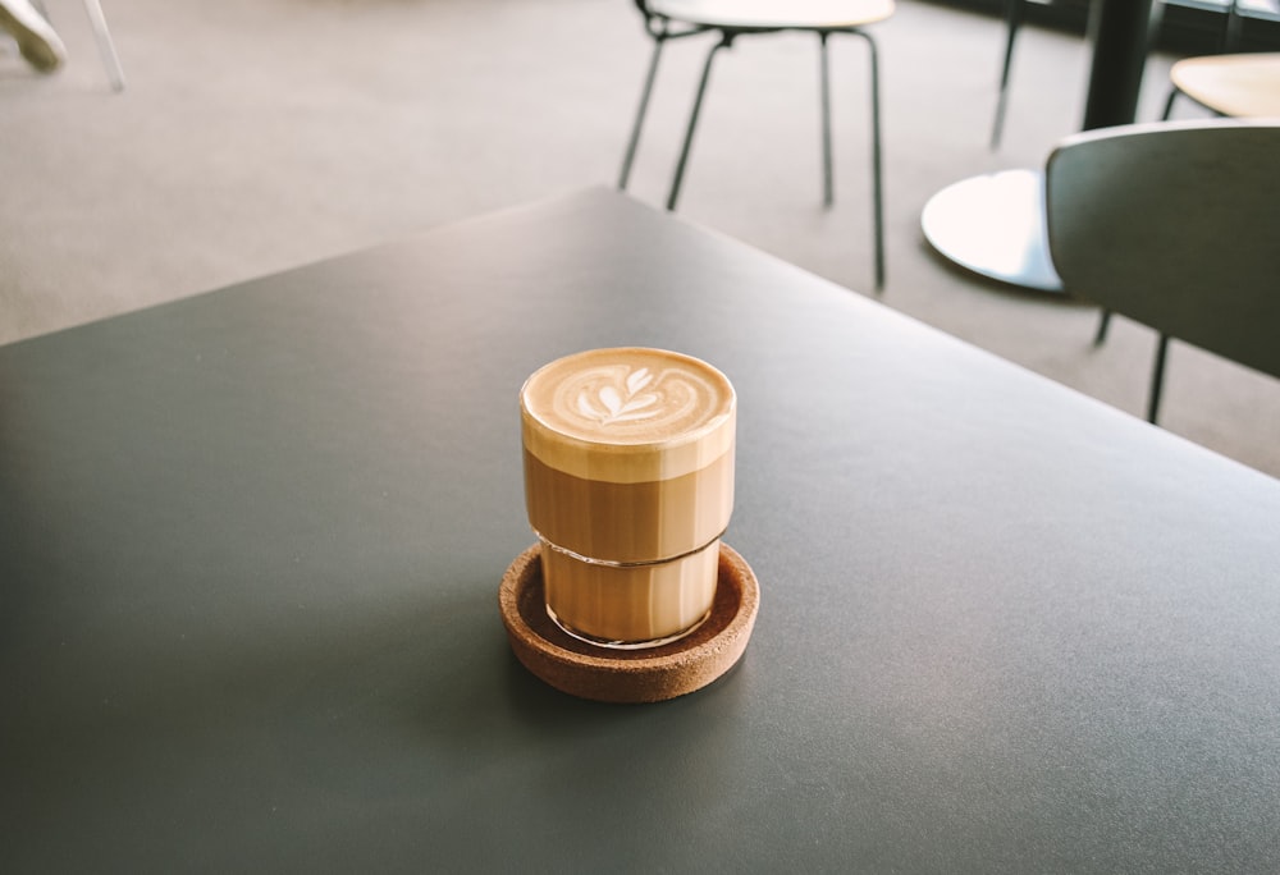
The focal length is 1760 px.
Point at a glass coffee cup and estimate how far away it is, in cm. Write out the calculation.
Position in the image: (630, 490)
Edges: (627, 347), (630, 646)
Size in the image = sqrt((630 - 627)**2 + (646 - 347)**2) = 299 px
Physical size ~ 11.8 cm
Depth = focal length * physical size / size in the image = 1760 * 11.8 / 299 = 69.5 cm
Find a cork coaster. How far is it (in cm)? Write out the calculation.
Position in the image: (629, 664)
Edges: (511, 638), (749, 638)
Size in the image = 749 - 511 = 238 px
Physical size ~ 9.7 cm
Depth = focal length * physical size / size in the image = 1760 * 9.7 / 238 = 71.7 cm
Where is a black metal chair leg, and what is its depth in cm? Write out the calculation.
Position in the image: (877, 159)
Edges: (869, 33), (882, 289)
Size in the image = sqrt((882 - 869)**2 + (289 - 33)**2) = 256 px
Physical size ~ 32.4 cm
Depth = focal length * physical size / size in the image = 1760 * 32.4 / 256 = 222.8 cm
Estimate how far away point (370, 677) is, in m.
0.724
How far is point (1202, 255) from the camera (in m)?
1.163
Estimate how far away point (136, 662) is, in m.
0.736
